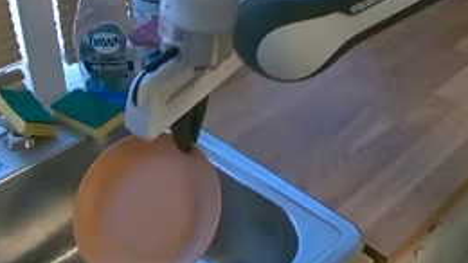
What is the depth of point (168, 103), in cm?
79.8
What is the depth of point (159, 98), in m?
0.77
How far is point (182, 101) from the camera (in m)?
0.82
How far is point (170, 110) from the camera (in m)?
0.81
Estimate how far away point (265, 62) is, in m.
0.67
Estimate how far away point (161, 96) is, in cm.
77.5
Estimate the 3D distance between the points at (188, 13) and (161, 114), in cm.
12.2
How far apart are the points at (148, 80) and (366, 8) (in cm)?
25.1
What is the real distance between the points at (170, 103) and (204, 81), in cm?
6.4
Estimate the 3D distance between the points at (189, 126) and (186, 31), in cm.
17.4
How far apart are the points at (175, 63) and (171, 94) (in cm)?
3.4
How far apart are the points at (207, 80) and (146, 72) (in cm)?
11.7
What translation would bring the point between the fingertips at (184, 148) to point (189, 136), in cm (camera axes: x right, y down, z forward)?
0.8, -2.0, -2.9
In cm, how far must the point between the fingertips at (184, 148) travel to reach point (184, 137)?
4.0
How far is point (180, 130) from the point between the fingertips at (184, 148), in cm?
5.0
